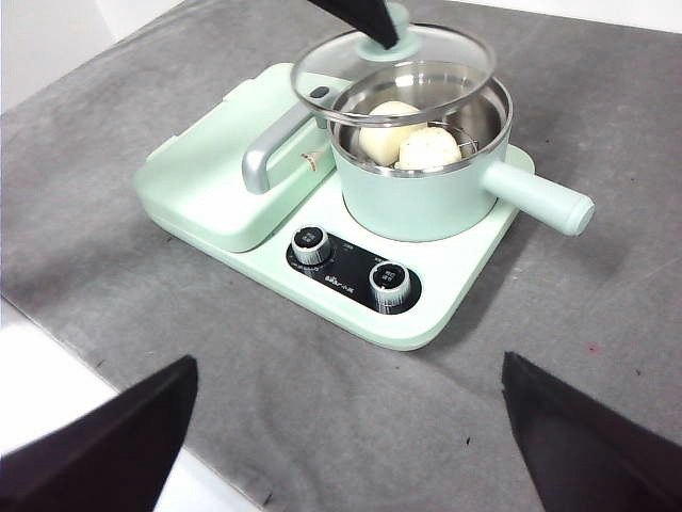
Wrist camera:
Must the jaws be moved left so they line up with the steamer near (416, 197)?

no

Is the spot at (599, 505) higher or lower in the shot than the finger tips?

lower

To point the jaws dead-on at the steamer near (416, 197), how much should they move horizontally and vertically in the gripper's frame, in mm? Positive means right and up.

53, -25

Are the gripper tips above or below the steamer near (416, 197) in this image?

below

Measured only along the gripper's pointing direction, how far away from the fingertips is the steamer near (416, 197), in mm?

272

